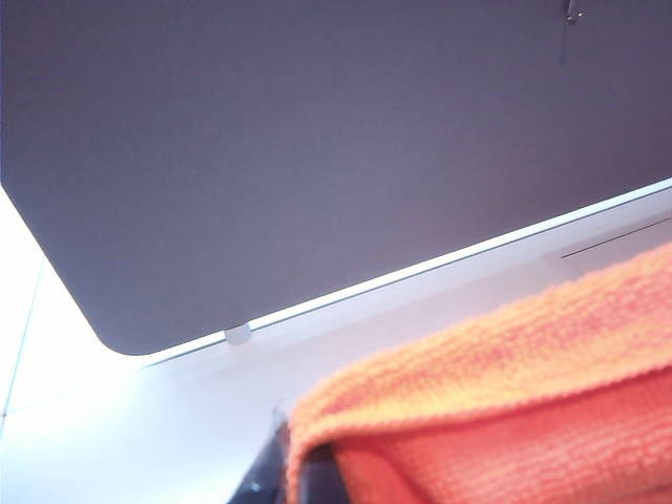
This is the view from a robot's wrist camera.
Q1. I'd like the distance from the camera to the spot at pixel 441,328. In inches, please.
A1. 16.4 inches or so.

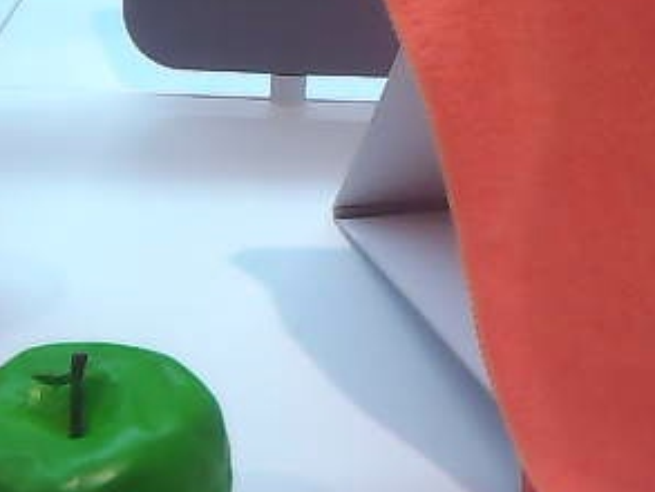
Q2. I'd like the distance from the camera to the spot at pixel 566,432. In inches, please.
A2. 12.3 inches or so.

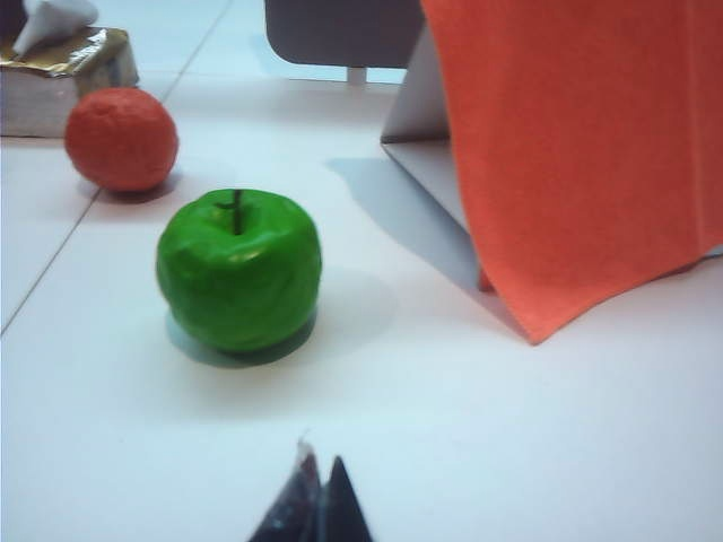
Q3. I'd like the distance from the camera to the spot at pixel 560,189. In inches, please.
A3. 11.5 inches or so.

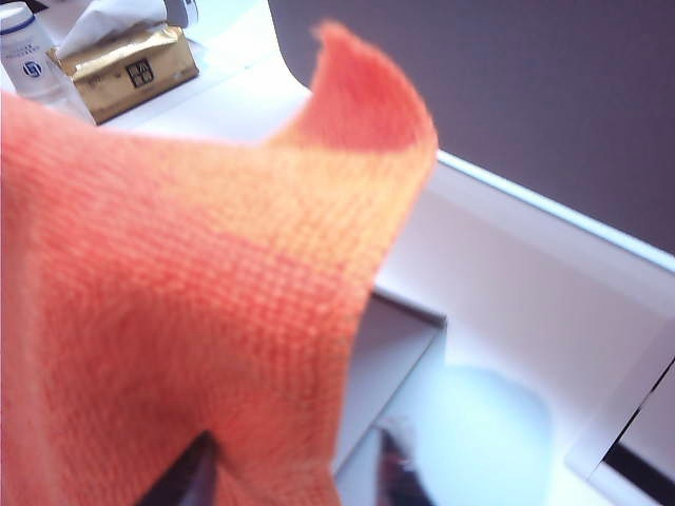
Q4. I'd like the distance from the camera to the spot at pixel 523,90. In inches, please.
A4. 11.8 inches or so.

